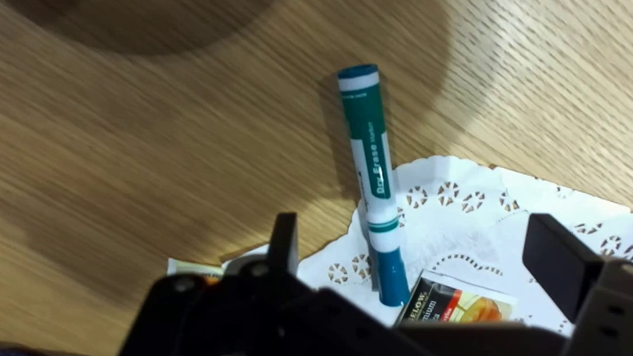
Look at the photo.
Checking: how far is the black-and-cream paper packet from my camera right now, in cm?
approximately 25.4 centimeters

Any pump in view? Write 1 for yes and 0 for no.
0

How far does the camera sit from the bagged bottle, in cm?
not found

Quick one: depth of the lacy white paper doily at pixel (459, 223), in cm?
approximately 23.6 centimeters

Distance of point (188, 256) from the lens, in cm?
approximately 24.0 centimeters

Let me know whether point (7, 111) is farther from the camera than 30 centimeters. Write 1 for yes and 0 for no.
0

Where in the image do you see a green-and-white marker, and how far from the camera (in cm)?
(376, 185), 21.1 centimeters

